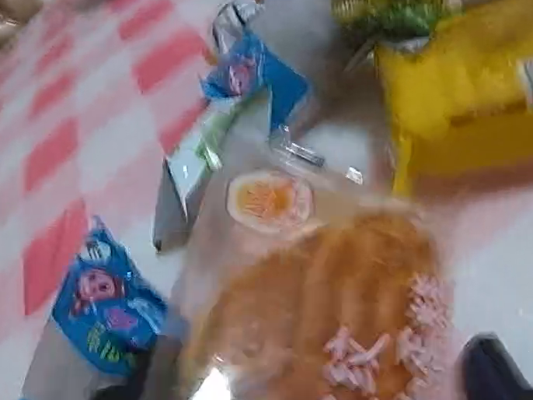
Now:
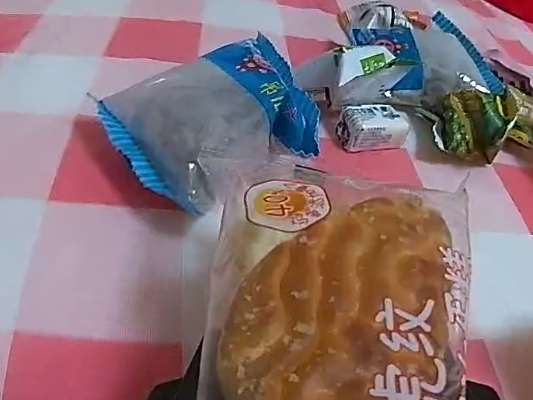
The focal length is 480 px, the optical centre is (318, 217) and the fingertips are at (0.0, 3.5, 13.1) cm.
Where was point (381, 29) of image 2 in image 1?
[231, 48]
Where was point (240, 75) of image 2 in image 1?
[72, 329]
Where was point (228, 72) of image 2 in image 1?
[65, 332]
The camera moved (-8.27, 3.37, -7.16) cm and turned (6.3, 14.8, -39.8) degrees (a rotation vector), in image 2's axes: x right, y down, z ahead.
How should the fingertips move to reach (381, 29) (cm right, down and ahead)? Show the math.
Match in image 1: (231, 48)
Lens distortion: large, but it mostly cancels out here
With the camera's turn undone = (231, 48) rotated by (-6.3, -14.8, 39.8) degrees = (227, 37)
Disparity in x = 227 - 381 = -154 px
Pixels from centre = 227 - 318 = -91 px
Depth = (focal length * move right - pixels from centre * move ahead) / disparity = (480 * (-8.27) - (-91) * (-7.16)) / (-154) = (-3969.6 - 651.56) / (-154) = -4621.16 / (-154) = 30.0 cm
Right of the camera ≈ 4.1 cm
Down from the camera ≈ -12.5 cm
From the fingertips = (right, down, depth) - fingertips = (4.1, -12.5, 30.0) - (0.0, 3.5, 13.1) = (4.1, -16.0, 16.9) cm
Is that point where the fingertips would close? no
